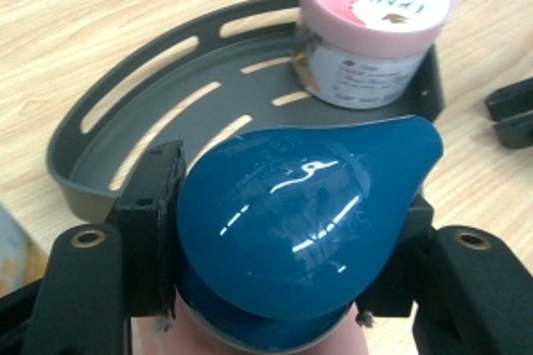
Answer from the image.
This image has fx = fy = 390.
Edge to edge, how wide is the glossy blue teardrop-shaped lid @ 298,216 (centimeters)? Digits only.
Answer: 4.5
